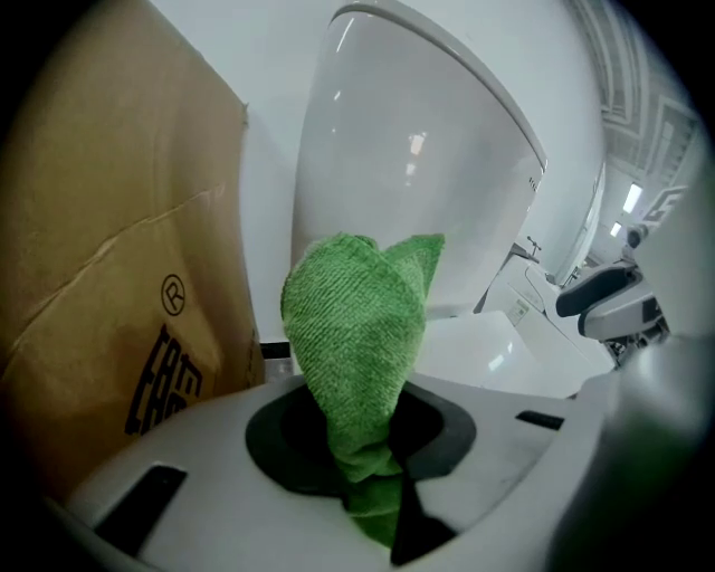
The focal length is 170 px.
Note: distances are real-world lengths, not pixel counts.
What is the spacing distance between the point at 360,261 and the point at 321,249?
1.7 cm

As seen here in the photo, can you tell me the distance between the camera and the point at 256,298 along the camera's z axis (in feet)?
1.17

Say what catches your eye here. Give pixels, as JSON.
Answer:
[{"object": "cardboard box", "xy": [101, 279]}]

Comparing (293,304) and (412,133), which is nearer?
(293,304)

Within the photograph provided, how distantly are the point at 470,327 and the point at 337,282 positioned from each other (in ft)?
0.73

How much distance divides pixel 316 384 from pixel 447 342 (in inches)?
6.49

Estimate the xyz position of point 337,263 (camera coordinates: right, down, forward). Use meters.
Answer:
(-0.007, -0.009, 0.062)

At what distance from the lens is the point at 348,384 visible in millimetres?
58

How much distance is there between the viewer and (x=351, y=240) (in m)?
0.06

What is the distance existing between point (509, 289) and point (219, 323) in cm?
92.3

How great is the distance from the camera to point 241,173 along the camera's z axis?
21.7 cm

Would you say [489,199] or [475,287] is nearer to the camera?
[489,199]

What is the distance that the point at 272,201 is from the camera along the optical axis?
25.9 cm

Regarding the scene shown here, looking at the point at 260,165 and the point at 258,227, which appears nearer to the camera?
the point at 260,165

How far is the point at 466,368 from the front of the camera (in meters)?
0.15

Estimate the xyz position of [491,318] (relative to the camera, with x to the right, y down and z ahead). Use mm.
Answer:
(221, 54, 234)

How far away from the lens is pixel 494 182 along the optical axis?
15.0 cm

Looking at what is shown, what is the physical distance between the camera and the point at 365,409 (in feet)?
0.19
